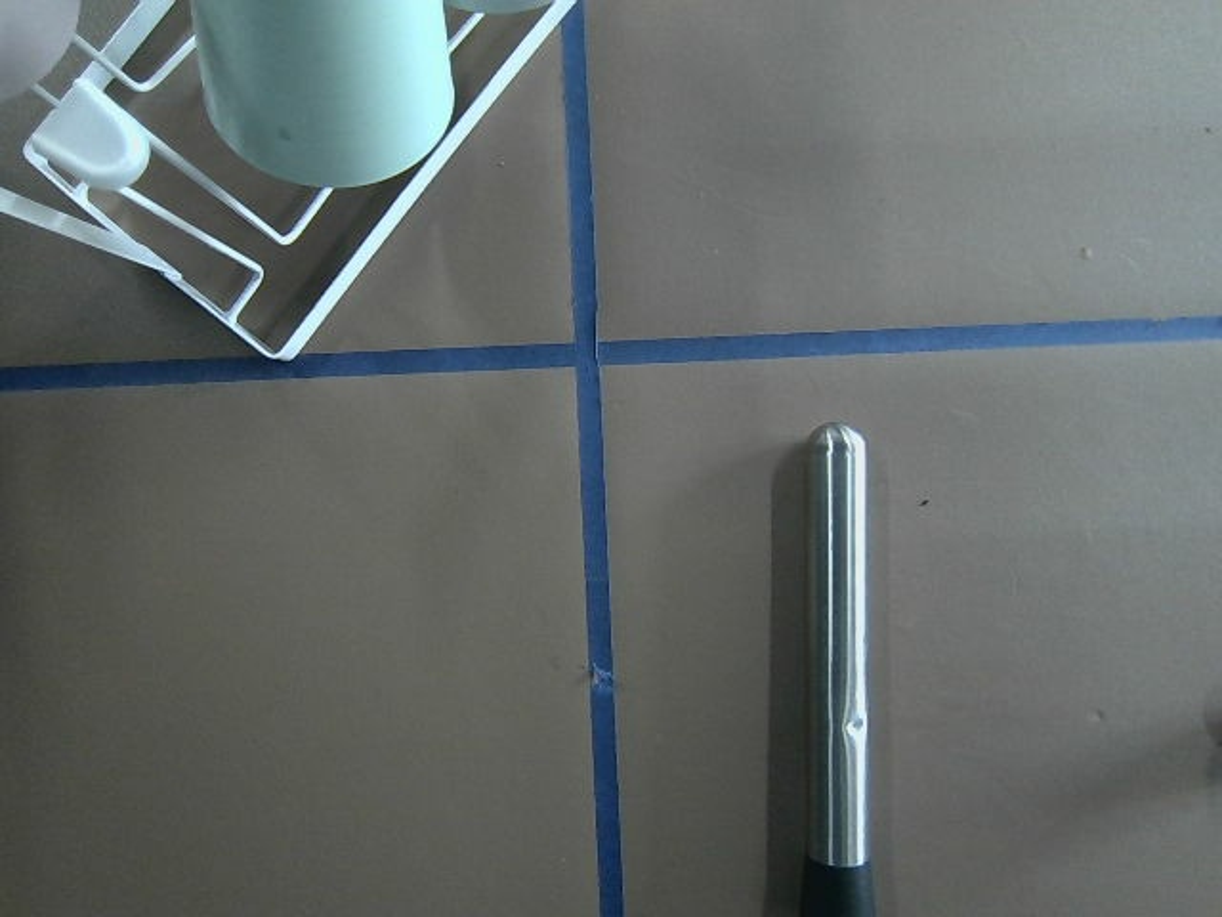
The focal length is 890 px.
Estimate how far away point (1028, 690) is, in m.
0.366
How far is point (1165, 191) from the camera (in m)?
0.361
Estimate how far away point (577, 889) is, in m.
0.365
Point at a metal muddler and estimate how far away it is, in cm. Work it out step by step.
Pixel: (837, 883)
Edges: (808, 670), (865, 670)
Apparent size = 865 - 808 = 57 px
Real size: about 2.2 cm
Distance from the camera = focal length * real size / apparent size = 890 * 2.2 / 57 = 34.4 cm
